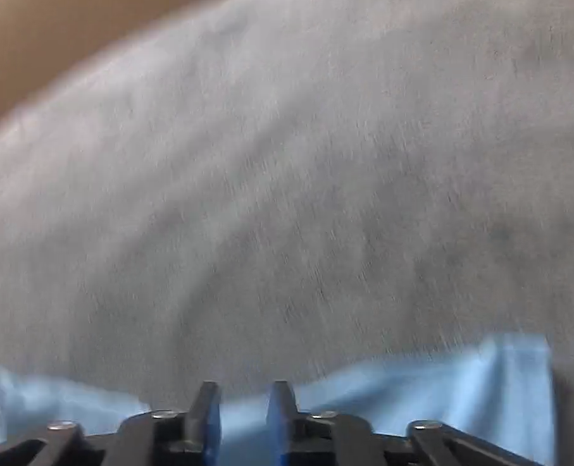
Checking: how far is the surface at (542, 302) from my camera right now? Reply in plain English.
It's about 17.7 centimetres away.
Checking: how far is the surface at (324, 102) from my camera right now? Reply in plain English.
It's about 27.8 centimetres away.
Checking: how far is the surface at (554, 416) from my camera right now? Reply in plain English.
It's about 14.6 centimetres away.
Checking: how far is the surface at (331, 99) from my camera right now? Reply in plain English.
It's about 27.9 centimetres away.
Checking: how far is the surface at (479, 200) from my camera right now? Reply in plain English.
It's about 21.5 centimetres away.
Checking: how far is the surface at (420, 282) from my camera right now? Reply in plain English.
It's about 19.4 centimetres away.
